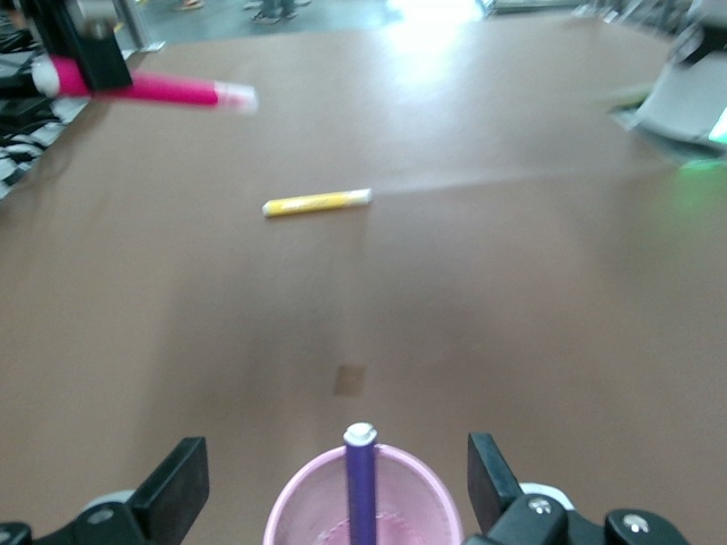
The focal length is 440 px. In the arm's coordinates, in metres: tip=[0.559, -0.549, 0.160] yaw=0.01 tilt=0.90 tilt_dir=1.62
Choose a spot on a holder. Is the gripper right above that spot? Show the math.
Holder: pixel (307, 518)
Spot straight below the gripper: (344, 464)
Gap right in the picture ≈ -0.026 m
Gap up in the picture ≈ 0.001 m
Picture right, in the arm's axes = (cos(yaw), sin(yaw)) = (cos(0.01), sin(0.01)) = (1.000, 0.010)
Picture up, in the arm's axes = (-sin(yaw), cos(yaw)) = (-0.010, 1.000)
Move = gap right * picture right + gap up * picture up = -0.026 * (1.000, 0.010) + 0.001 * (-0.010, 1.000) = (-0.026, 0.001) m
Target = tip + move = (0.559, -0.549) + (-0.026, 0.001) = (0.533, -0.548) m
Length of the move = sqrt((-0.026)^2 + 0.001^2) = 0.026 m
Lined up (within 0.02 m)? 0.026 >= 0.02, so no
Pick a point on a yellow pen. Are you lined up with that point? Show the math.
Yellow pen: pixel (318, 203)
Spot straight below the gripper: (344, 464)
Gap right in the picture ≈ -0.058 m
Gap up in the picture ≈ 0.394 m
Picture right, in the arm's axes = (cos(yaw), sin(yaw)) = (cos(0.01), sin(0.01)) = (1.000, 0.010)
Picture up, in the arm's axes = (-sin(yaw), cos(yaw)) = (-0.010, 1.000)
Move = gap right * picture right + gap up * picture up = -0.058 * (1.000, 0.010) + 0.394 * (-0.010, 1.000) = (-0.062, 0.393) m
Target = tip + move = (0.559, -0.549) + (-0.062, 0.393) = (0.497, -0.156) m
Length of the move = sqrt((-0.062)^2 + 0.393^2) = 0.398 m
Lined up (within 0.02 m)? 0.398 >= 0.02, so no
